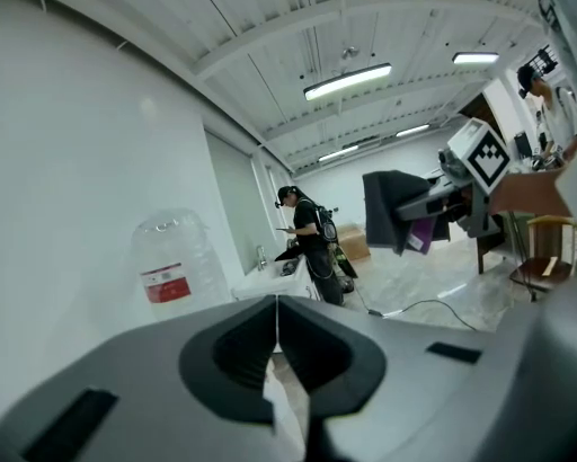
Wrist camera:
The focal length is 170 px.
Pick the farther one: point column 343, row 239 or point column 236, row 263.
Point column 343, row 239

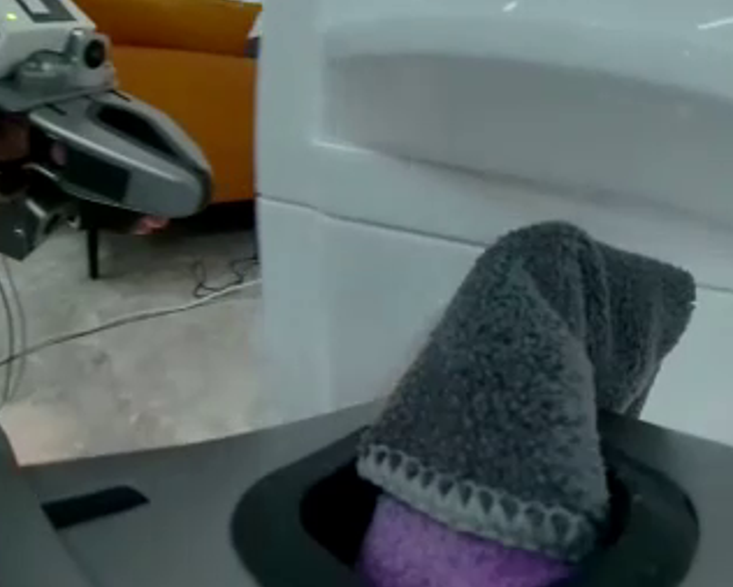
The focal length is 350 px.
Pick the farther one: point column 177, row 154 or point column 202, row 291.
Point column 202, row 291

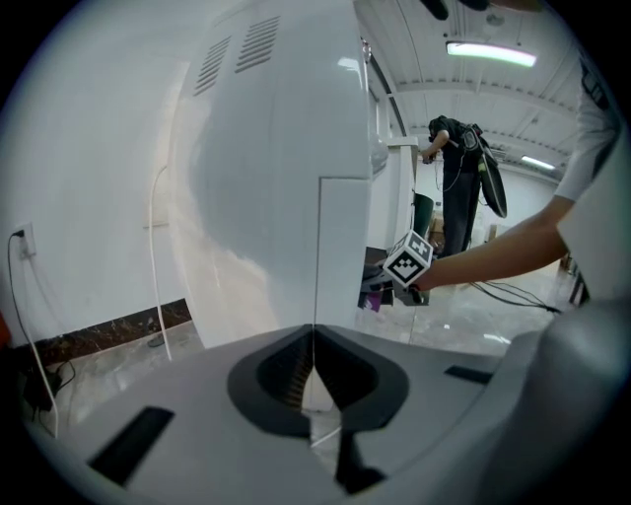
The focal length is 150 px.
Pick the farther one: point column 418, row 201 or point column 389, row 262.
Point column 418, row 201

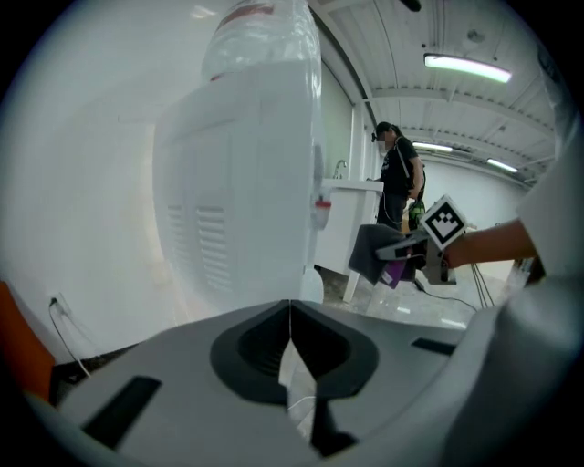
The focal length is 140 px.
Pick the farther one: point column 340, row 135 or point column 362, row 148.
Point column 362, row 148

